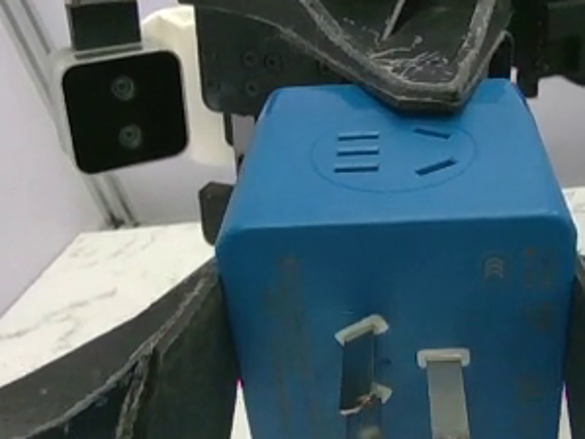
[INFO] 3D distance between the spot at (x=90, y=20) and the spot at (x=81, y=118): 3.4 cm
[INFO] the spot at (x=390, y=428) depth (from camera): 14.2 cm
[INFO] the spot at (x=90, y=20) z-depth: 27.2 cm
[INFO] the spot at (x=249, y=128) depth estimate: 26.9 cm
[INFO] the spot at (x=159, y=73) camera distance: 27.8 cm
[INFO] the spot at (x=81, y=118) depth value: 27.5 cm
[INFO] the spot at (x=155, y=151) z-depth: 29.0 cm
